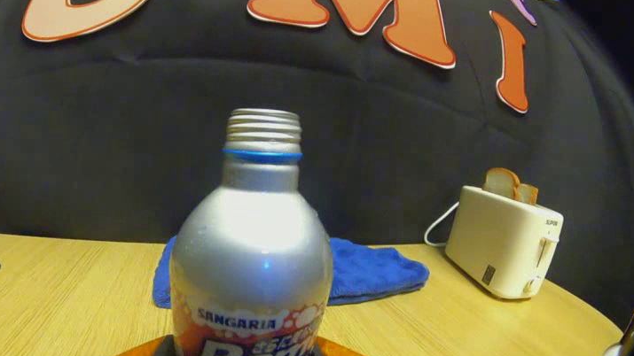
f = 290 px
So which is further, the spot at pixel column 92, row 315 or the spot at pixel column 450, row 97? spot at pixel column 450, row 97
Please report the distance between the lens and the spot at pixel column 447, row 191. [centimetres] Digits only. 53.7
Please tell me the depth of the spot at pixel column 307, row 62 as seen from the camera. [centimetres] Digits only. 38.1
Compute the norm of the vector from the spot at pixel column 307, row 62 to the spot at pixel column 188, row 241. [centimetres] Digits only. 36.9
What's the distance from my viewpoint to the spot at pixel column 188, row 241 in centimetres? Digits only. 8.1
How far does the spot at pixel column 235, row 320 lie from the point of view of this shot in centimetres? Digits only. 7.3
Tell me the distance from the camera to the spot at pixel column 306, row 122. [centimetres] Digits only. 40.3
